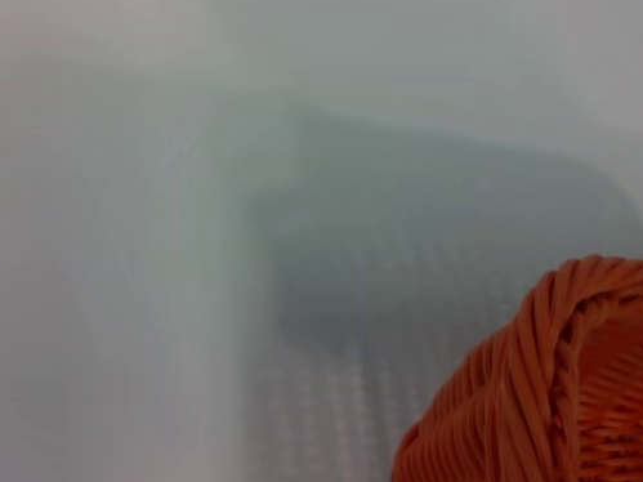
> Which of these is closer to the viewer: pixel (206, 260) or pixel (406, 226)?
pixel (206, 260)
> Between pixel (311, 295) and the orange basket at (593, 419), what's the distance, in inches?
5.1
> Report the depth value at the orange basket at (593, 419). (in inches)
13.1
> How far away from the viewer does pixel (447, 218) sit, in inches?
14.2
